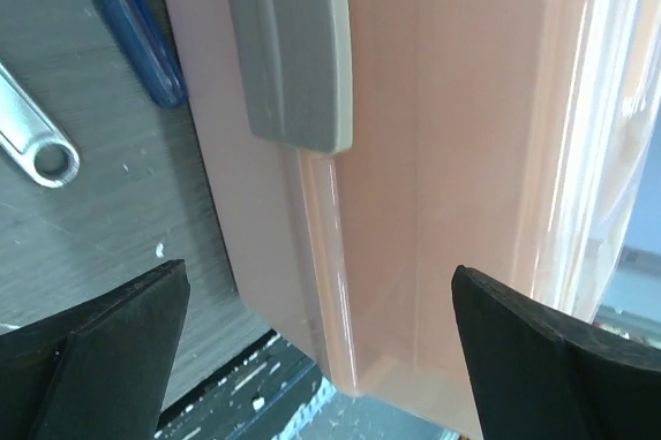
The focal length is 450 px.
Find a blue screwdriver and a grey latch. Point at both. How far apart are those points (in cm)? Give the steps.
Blue screwdriver: at (130, 23), depth ≈ 21.9 cm
Grey latch: at (291, 45), depth ≈ 16.2 cm
Difference in the image plane ≈ 8.9 cm
Depth difference = 21.9 - 16.2 = 5.7 cm
Distance = √(difference in the image plane² + depth difference²) = √(8.9² + 5.7²) = 10.6 cm
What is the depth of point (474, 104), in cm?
17.0
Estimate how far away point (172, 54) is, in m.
0.242
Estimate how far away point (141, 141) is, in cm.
25.1
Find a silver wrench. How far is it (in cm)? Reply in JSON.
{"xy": [22, 133], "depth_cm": 20.1}
